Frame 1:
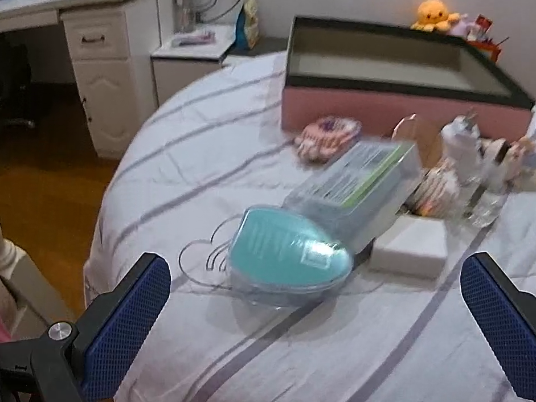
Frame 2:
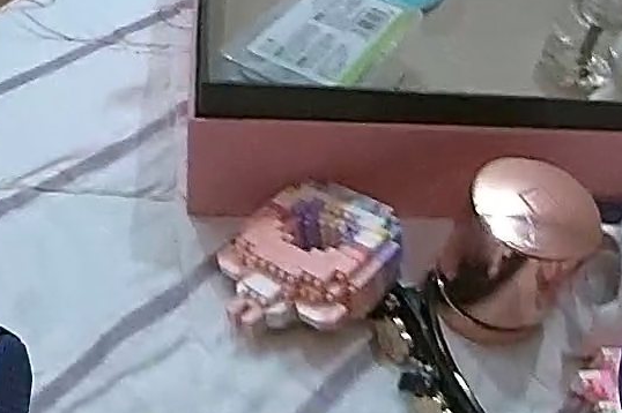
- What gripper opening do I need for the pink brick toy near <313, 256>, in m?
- approx. 0.063 m
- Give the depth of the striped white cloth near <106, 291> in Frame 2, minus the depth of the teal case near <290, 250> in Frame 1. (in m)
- 0.036 m
